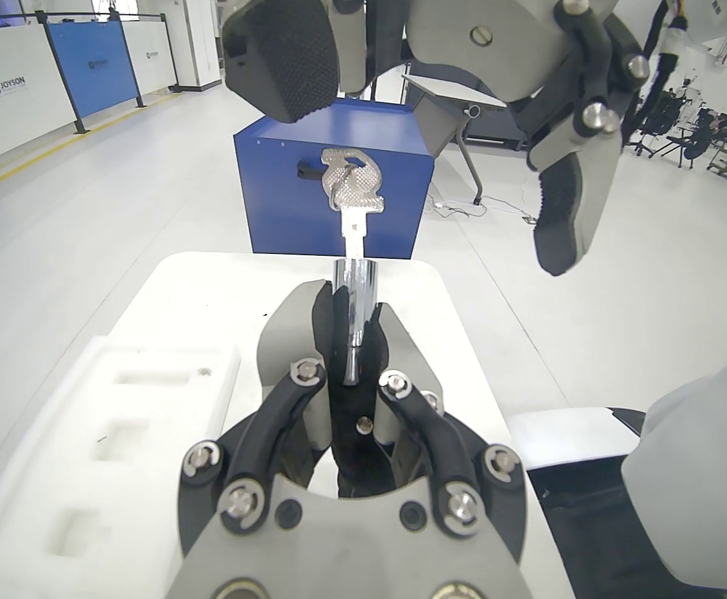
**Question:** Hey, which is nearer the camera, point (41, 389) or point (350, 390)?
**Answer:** Point (350, 390)

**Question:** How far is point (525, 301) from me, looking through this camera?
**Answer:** 161.5 centimeters

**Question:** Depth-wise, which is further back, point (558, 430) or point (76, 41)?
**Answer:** Point (76, 41)

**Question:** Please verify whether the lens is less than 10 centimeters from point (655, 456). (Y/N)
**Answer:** N

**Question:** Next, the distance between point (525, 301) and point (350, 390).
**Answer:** 175.4 centimeters

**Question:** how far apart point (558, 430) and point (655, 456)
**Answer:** 40.6 centimeters

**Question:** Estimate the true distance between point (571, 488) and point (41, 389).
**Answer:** 165.6 centimeters

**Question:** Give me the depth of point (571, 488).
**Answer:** 62.2 centimeters

